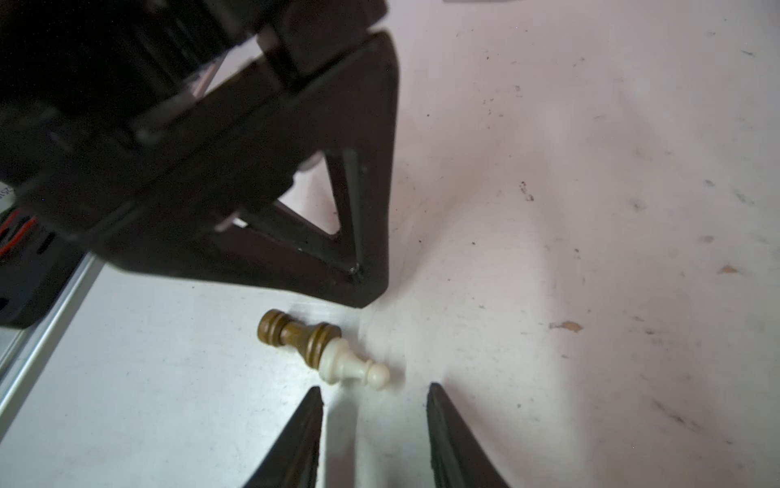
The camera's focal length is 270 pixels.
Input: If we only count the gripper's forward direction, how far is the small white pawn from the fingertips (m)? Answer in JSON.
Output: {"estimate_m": 0.007}
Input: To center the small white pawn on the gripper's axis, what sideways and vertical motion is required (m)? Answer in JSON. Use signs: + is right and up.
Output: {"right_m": -0.013, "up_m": 0.007}
